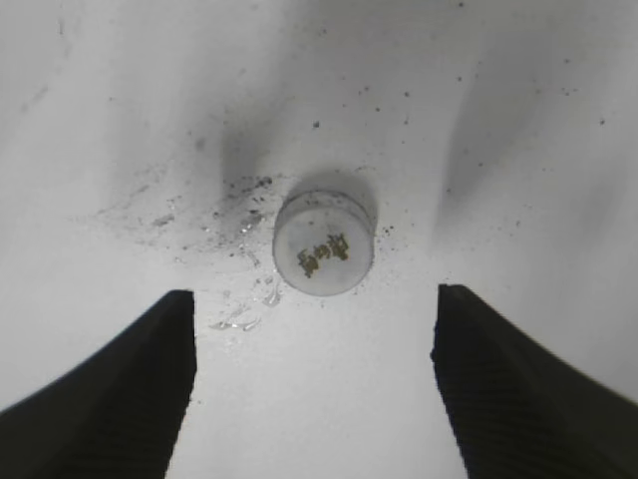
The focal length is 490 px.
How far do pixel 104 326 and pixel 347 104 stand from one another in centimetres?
10.7

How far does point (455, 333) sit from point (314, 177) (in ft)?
0.196

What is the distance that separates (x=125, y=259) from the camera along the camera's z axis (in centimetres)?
15.3

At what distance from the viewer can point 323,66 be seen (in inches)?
5.07

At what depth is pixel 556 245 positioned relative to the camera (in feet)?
0.484

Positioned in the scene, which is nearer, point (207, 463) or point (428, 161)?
point (428, 161)

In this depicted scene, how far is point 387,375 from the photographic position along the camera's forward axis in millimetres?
168

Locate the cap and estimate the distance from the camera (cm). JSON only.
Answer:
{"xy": [324, 244], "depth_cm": 13.7}

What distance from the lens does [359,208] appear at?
142 mm

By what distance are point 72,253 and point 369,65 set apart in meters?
0.106

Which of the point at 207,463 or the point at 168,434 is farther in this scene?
the point at 207,463

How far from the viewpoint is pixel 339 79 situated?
0.427ft

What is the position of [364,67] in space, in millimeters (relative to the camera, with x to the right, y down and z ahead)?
(11, -40, 129)

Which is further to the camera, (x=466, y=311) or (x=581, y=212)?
(x=581, y=212)

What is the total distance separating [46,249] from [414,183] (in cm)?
11.4

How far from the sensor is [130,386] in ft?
0.270

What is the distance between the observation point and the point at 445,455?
182 millimetres

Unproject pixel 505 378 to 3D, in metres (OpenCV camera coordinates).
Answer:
(0.030, 0.026, 0.081)
